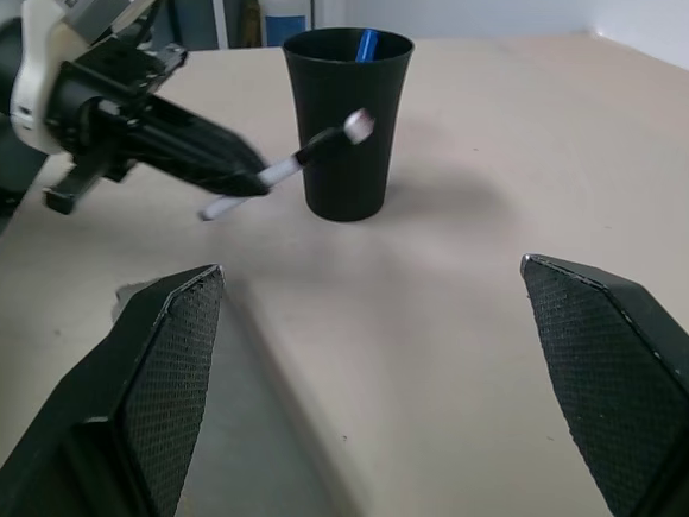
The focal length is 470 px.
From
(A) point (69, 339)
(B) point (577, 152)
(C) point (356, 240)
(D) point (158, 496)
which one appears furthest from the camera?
(B) point (577, 152)

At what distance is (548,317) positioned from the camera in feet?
0.306

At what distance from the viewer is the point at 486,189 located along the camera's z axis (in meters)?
0.346

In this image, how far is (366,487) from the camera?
177mm

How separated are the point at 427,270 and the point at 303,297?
0.241ft

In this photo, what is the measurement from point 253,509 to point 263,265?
14.5 cm

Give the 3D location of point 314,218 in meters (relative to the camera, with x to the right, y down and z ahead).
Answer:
(-0.021, -0.027, 0.315)

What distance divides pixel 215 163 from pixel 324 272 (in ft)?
0.285

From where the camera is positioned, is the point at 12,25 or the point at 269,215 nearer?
the point at 12,25

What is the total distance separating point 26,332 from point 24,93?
11.6cm

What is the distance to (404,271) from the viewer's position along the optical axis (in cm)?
27.1

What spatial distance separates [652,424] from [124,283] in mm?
250

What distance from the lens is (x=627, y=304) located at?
0.073 meters

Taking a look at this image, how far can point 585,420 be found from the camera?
0.079 m

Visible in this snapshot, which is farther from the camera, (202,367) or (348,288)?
(348,288)

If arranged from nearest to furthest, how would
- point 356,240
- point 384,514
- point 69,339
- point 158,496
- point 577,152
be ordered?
point 158,496 < point 384,514 < point 69,339 < point 356,240 < point 577,152

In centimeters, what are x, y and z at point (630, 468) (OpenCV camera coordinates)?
(4.1, 3.0, 6.9)

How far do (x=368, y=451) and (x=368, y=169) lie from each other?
16.7cm

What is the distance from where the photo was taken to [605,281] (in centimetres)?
7.9

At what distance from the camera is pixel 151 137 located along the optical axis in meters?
0.215

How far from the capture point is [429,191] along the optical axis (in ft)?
1.121

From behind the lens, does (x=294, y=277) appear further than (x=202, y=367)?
Yes

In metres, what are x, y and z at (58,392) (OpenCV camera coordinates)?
(-0.038, 0.018, 0.061)
